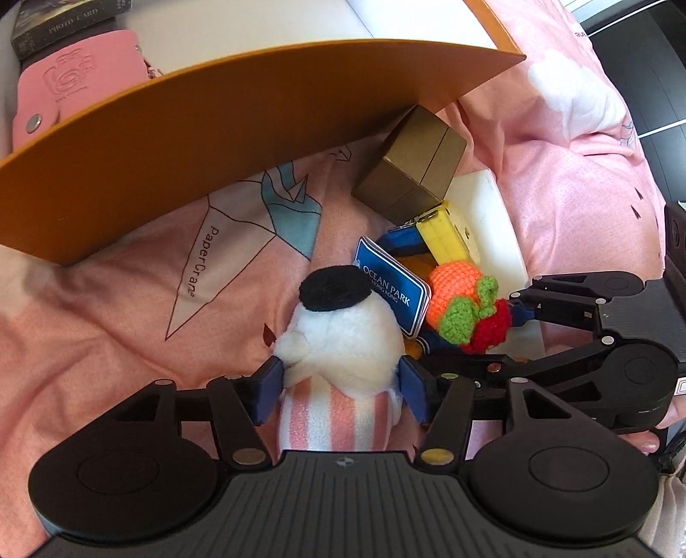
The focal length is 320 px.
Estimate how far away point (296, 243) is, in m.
0.19
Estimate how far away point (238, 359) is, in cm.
17.0
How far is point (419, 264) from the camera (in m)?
0.19
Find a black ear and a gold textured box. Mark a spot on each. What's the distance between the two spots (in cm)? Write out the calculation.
Black ear: pixel (334, 287), depth ≈ 14.2 cm
Gold textured box: pixel (413, 173), depth ≈ 17.1 cm
Offset in the image plane ≈ 7.8 cm
Depth offset = 17.1 - 14.2 = 2.9 cm
Total distance = √(offset in the image plane² + depth offset²) = √(7.8² + 2.9²) = 8.3 cm
